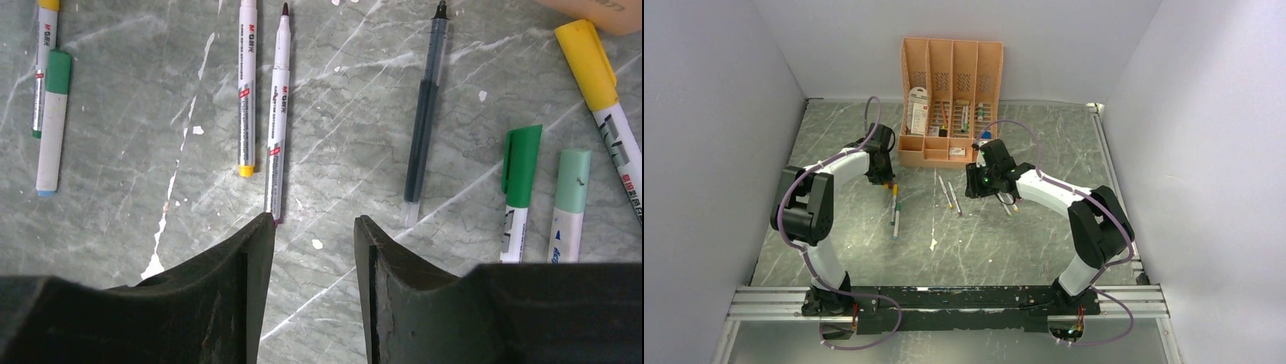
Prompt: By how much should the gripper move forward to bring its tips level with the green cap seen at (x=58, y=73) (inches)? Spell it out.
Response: five inches

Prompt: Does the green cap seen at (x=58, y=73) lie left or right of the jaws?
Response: left

